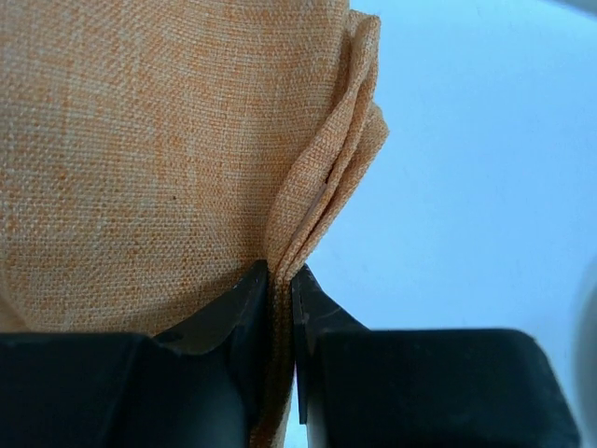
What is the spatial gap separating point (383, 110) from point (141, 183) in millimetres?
157

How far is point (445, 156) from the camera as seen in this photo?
252 millimetres

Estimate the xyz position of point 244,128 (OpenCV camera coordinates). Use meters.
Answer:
(-0.024, -0.042, 0.154)

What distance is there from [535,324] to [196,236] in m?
0.282

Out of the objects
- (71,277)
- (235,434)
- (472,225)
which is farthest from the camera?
(472,225)

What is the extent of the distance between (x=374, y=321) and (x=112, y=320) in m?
0.139

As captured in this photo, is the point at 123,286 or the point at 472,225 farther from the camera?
the point at 472,225

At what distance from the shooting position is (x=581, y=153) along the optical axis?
35.2cm

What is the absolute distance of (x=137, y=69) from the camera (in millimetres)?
135

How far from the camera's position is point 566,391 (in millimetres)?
299

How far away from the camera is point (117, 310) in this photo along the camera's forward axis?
0.125m

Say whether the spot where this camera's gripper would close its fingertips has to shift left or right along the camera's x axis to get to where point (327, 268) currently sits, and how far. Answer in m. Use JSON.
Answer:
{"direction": "right", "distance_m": 0.020}

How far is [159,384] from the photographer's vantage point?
0.121 ft

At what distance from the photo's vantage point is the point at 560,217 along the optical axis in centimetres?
32.1

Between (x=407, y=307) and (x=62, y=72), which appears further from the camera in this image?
(x=407, y=307)

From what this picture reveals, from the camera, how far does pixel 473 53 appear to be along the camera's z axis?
28.0 cm

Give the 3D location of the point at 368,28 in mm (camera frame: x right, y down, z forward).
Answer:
(29, -84, 152)

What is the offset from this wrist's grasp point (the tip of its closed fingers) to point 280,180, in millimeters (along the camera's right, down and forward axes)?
(-3, -36, 2)

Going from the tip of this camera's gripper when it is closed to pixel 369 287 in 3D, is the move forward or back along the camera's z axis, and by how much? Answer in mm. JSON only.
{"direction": "forward", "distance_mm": 61}

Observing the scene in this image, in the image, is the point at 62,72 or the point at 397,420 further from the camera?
the point at 62,72

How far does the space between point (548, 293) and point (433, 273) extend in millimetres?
137

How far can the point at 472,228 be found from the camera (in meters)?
0.260

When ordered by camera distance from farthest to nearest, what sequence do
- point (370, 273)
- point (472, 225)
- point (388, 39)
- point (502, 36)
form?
point (502, 36) → point (472, 225) → point (388, 39) → point (370, 273)

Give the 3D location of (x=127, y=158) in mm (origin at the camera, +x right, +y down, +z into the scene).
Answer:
(-62, -25, 130)

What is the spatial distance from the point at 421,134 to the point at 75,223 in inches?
8.15

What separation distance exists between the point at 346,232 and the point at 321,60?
0.092m

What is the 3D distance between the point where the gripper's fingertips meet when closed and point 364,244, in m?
0.075
